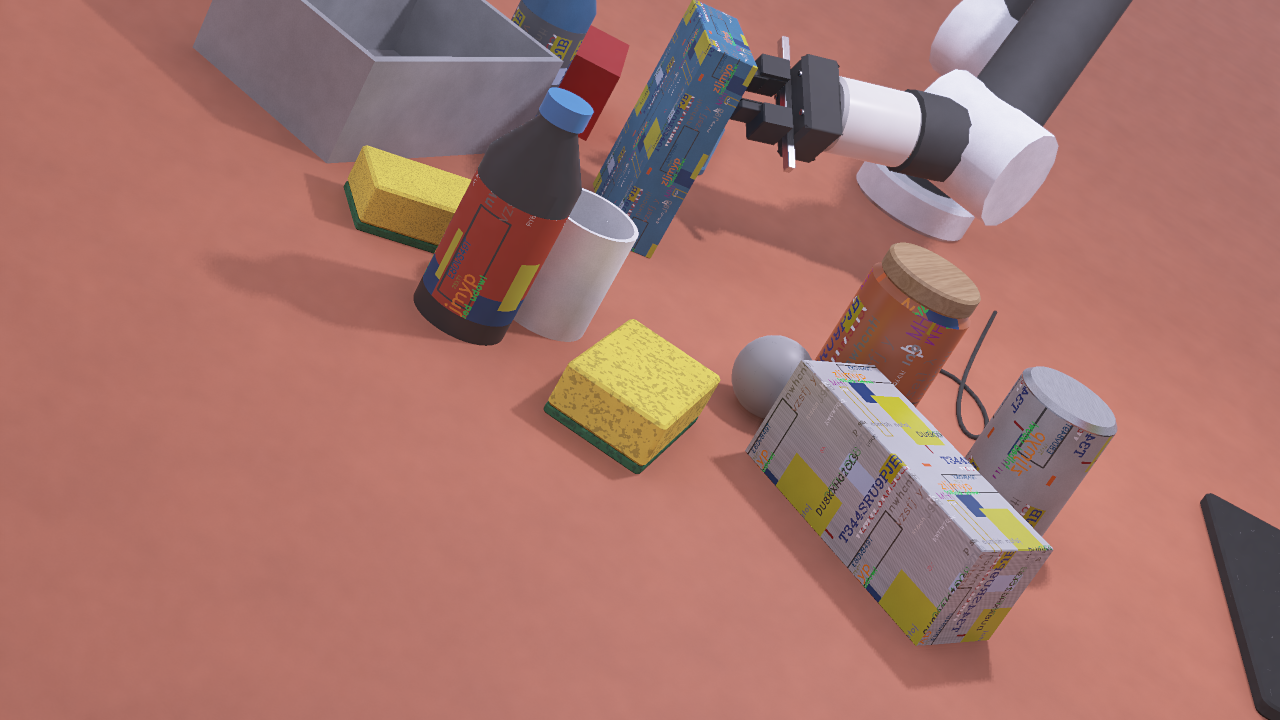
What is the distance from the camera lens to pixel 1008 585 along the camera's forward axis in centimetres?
119.7

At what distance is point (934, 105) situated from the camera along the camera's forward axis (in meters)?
1.565

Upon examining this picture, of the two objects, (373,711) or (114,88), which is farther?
(114,88)

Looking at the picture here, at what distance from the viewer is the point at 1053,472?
132.0 cm

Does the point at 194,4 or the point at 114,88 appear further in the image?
the point at 194,4

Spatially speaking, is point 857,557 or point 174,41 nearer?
point 857,557

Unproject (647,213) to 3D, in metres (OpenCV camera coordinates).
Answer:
(0.006, -0.108, 1.459)

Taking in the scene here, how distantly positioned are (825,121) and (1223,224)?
42.89 inches

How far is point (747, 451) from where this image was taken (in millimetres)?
1285

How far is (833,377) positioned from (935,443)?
7.6cm

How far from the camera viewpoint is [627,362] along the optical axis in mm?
1224

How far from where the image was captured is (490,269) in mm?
1204

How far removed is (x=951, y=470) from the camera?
1.223m

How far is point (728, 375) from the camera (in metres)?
1.374

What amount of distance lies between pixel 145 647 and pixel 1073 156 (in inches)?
67.65

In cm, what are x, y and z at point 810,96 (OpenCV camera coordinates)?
(13.1, -20.2, 152.2)

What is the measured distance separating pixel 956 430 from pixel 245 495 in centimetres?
66.7

